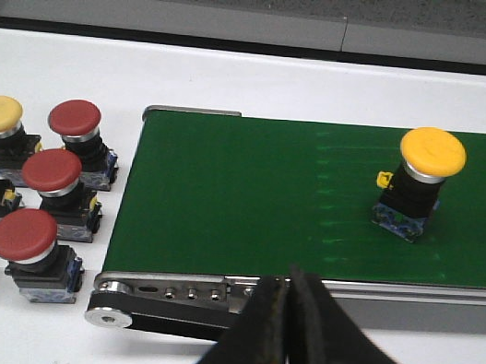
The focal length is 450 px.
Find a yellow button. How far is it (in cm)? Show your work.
Location: (431, 149)
Edges: (401, 152), (465, 152)
Size in the image = 465 - 401 = 64 px
True size ≈ 3.7 cm
Distance from the camera = focal length · true size / size in the image = 450 · 3.7 / 64 = 26.0 cm
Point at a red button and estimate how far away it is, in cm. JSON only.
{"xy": [75, 117], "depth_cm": 34.9}
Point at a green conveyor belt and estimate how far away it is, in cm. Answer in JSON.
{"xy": [231, 195], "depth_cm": 32.7}
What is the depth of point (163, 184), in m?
0.328
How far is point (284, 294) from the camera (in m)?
0.109
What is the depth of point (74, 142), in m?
0.353
